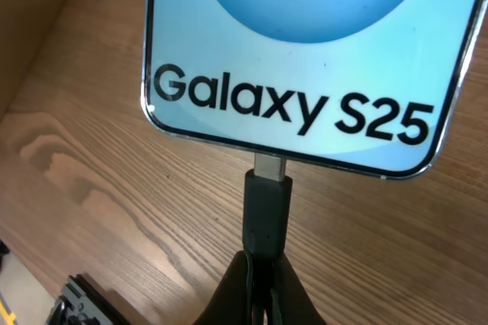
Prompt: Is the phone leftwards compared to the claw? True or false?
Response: False.

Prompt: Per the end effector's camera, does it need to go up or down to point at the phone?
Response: up

